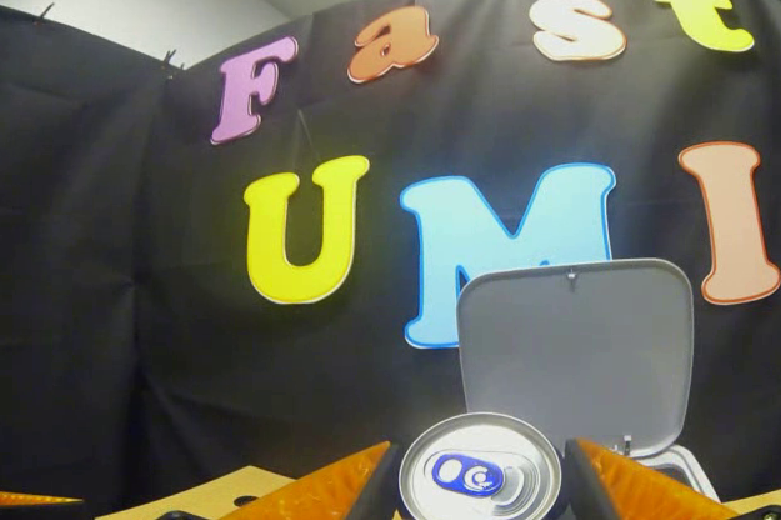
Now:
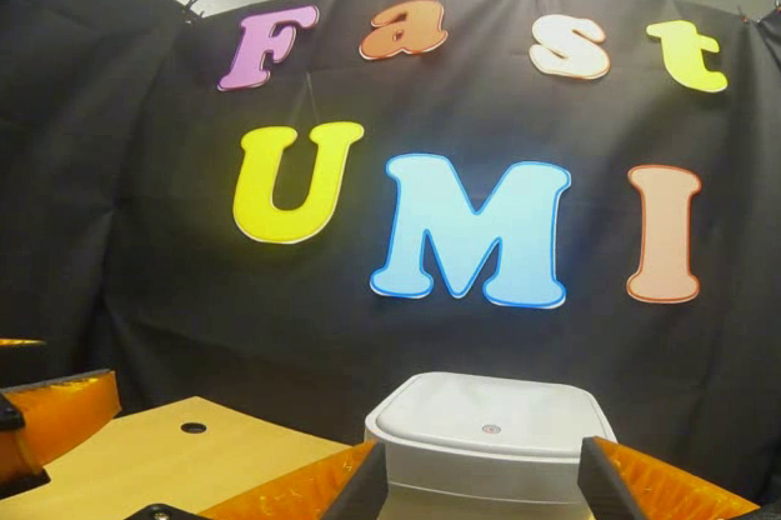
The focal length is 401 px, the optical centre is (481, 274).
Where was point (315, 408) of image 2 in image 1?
hidden
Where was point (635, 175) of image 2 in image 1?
[687, 159]
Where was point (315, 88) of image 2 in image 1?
[309, 124]
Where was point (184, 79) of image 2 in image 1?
[176, 138]
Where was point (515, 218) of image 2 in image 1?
[559, 233]
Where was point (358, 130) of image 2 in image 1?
[362, 163]
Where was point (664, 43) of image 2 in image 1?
[674, 7]
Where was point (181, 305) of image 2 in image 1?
[217, 376]
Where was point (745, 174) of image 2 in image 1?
out of view
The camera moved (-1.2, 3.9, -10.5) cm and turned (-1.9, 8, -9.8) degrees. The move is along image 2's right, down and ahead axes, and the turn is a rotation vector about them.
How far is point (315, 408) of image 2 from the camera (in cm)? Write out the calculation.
Match in image 1: hidden, so can't triangulate
Depth ≈ 72.0 cm
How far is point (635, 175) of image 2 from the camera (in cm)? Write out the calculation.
Match in image 1: (687, 159)
Lens distortion: too large to triangulate
Depth ≈ 73.0 cm
